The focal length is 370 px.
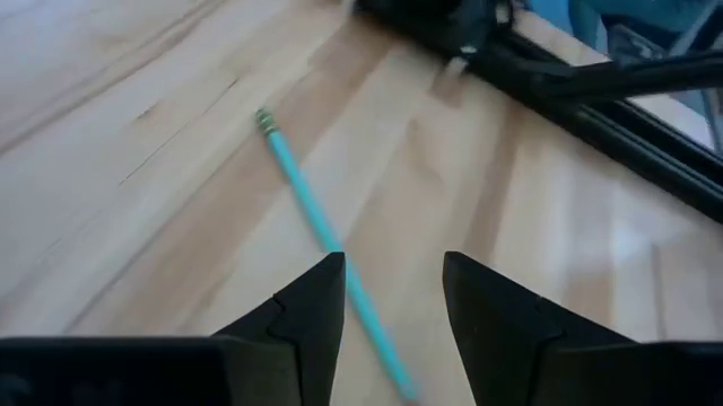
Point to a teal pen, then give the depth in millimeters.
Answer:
(328,237), 201 millimeters

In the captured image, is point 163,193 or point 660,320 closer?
point 163,193

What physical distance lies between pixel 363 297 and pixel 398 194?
73mm

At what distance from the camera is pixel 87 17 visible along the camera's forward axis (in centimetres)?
22.5

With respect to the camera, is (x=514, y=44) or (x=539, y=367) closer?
(x=539, y=367)

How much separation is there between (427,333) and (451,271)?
105 mm

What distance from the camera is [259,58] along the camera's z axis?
0.256 metres

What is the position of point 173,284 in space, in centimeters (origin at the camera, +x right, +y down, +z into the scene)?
(-8.5, 3.5, 16.3)

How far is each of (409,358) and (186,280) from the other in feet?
0.368

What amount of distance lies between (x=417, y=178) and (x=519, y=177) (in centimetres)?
9.1

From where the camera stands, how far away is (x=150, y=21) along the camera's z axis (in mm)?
241

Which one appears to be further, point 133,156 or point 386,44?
point 386,44

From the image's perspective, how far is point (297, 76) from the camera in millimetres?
259

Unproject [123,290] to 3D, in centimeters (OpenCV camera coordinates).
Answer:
(-10.3, 3.6, 15.6)

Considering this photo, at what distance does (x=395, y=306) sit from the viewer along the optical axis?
0.192m

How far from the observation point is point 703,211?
0.342 metres

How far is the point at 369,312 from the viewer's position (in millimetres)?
186

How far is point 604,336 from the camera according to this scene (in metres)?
0.059
